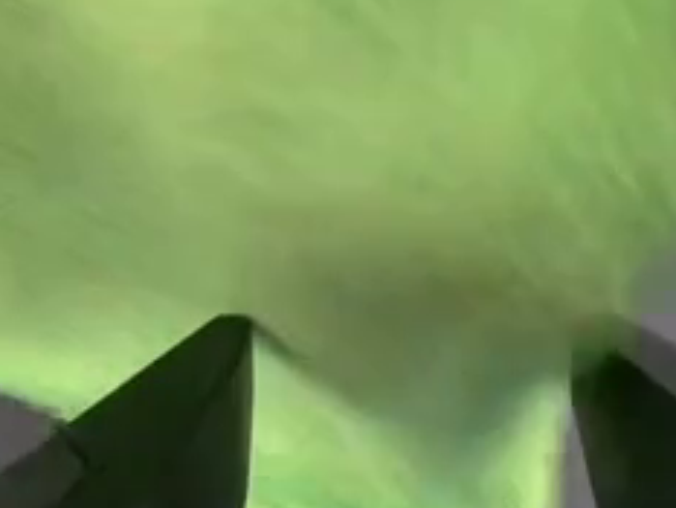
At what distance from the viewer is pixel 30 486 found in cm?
6.5

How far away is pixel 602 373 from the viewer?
9.7 cm

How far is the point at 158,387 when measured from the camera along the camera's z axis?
83 mm

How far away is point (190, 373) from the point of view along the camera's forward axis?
0.283ft
